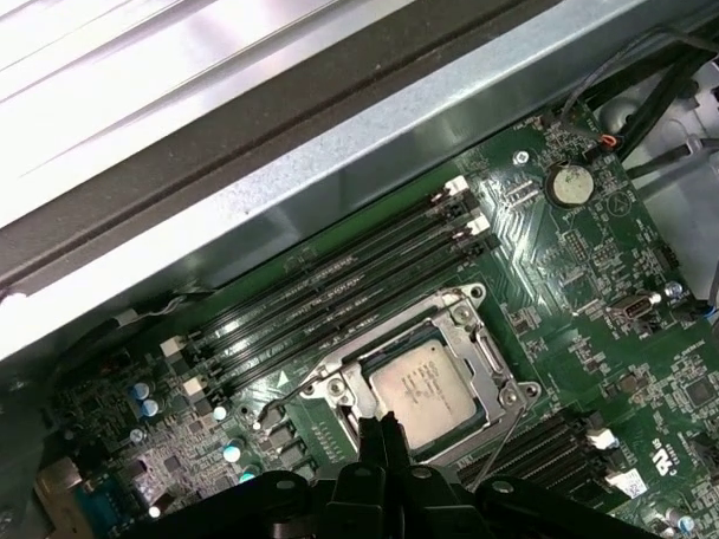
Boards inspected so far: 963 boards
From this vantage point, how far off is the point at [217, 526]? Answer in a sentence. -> The camera sees the point at [217, 526] at a depth of 8.8 cm.
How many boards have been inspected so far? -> So far, 963 boards have been inspected.
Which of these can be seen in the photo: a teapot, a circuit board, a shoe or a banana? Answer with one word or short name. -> Motherboard
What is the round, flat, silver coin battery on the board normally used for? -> It keeps the clock and basic settings powered when the computer is off.
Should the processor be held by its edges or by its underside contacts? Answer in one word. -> Edges
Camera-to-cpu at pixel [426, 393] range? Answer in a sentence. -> From the viewpoint of this photo, the cpu at pixel [426, 393] is 21.9 cm away.
